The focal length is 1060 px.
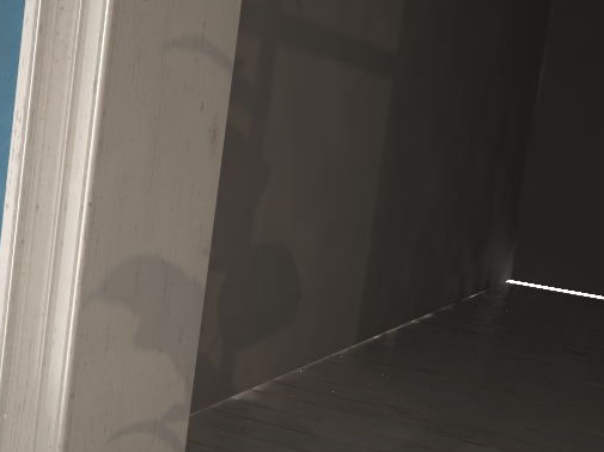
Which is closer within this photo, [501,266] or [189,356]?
[189,356]

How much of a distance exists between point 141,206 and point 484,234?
15.9 ft

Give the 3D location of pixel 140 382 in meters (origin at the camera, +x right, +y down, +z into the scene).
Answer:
(-0.27, 0.26, 1.76)

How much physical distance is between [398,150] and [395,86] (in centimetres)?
30

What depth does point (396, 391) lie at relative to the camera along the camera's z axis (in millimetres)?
3629

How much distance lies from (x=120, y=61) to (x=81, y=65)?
58 mm

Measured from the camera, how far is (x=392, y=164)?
440 cm

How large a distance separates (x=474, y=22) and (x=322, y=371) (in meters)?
2.27

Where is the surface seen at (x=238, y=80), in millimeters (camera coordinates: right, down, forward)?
(-177, -403, 2934)

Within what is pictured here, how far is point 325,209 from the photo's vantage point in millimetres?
3751

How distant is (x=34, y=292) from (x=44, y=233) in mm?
91

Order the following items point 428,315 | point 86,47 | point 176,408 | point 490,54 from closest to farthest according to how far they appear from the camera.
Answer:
1. point 86,47
2. point 176,408
3. point 428,315
4. point 490,54

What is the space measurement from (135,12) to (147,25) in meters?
0.04

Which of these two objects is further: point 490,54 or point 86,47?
point 490,54

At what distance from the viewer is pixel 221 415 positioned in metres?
3.03

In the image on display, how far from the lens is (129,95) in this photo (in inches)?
62.4

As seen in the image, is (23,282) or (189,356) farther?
(189,356)

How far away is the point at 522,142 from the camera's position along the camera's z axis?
6929 mm

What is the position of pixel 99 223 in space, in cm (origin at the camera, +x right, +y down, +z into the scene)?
(-30, 0, 156)

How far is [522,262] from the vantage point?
7.32 metres

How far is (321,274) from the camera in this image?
3809 millimetres

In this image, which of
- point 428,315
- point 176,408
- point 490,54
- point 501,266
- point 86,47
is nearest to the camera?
point 86,47

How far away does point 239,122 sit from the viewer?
2985mm
